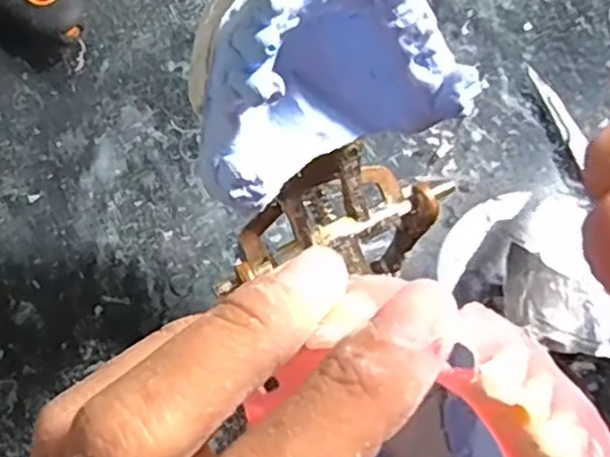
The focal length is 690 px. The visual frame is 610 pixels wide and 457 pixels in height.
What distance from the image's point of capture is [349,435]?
0.093m

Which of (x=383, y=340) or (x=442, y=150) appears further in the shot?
(x=442, y=150)

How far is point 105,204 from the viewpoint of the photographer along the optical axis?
26.2 cm

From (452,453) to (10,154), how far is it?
196 mm

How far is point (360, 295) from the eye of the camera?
11.6 centimetres

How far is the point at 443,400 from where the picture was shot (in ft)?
0.754

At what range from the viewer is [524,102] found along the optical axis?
0.299 metres

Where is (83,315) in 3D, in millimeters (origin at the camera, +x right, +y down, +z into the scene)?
(-82, 32, 246)

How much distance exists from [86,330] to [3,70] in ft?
0.402

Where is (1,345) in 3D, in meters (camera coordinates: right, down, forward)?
(-0.110, 0.043, 0.238)

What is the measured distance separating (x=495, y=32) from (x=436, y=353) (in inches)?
9.60

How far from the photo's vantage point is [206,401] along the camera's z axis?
0.098 m

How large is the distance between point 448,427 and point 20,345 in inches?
5.83

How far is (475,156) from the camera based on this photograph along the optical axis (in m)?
0.288

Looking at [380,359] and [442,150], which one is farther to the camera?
[442,150]

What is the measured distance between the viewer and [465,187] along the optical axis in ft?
0.925

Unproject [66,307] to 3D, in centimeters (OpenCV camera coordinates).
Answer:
(-8.8, 2.9, 24.6)

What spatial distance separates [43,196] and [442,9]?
7.51 inches

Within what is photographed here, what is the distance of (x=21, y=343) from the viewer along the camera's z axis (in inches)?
9.41

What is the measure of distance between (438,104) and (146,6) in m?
0.178
